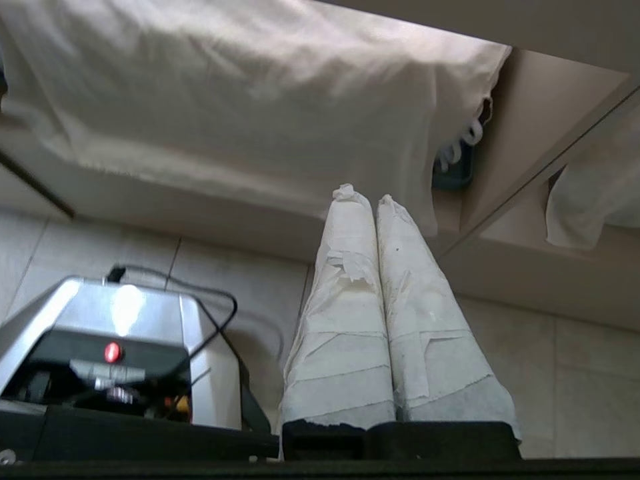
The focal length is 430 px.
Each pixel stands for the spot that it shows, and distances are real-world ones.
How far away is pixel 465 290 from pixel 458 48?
622mm

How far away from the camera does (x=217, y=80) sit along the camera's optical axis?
0.616 metres

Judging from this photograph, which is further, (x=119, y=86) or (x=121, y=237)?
(x=121, y=237)

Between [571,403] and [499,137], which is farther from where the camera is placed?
[571,403]

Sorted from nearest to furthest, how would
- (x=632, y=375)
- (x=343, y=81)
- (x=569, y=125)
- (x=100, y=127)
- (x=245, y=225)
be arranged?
(x=569, y=125)
(x=343, y=81)
(x=100, y=127)
(x=245, y=225)
(x=632, y=375)

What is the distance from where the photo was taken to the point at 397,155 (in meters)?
0.632

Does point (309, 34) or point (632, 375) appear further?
point (632, 375)

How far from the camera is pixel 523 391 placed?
1.048 meters

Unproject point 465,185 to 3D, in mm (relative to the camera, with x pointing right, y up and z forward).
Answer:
(241, 90, 711)

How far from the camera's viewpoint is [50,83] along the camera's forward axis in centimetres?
66.8

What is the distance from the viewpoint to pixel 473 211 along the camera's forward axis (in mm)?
670

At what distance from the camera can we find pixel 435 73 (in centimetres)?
55.4

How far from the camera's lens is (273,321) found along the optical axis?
1058mm

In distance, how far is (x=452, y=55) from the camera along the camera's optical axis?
21.81 inches

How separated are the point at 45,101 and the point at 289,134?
1.282ft

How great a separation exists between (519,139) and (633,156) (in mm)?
215

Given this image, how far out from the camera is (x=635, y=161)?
2.002 ft

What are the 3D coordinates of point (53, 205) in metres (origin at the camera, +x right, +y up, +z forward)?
(-0.582, 0.075, 0.964)

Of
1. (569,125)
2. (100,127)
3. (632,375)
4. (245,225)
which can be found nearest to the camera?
(569,125)

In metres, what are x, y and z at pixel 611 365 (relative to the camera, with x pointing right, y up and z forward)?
(0.749, -0.322, 1.077)

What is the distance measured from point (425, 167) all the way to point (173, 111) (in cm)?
39.5

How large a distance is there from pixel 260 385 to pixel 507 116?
77.9 cm

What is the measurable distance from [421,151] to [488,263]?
32.2 cm
